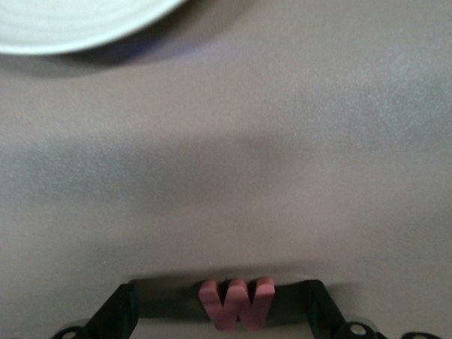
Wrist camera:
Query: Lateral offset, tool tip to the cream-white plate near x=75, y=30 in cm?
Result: 6 left
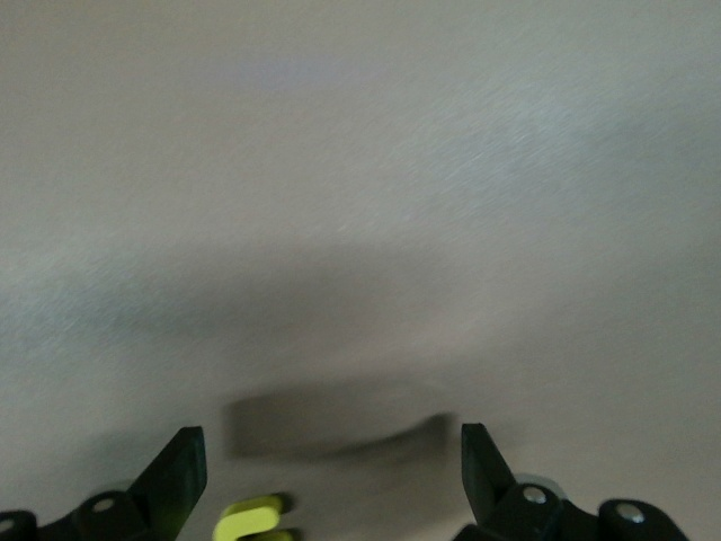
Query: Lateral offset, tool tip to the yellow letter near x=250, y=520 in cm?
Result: 3 left
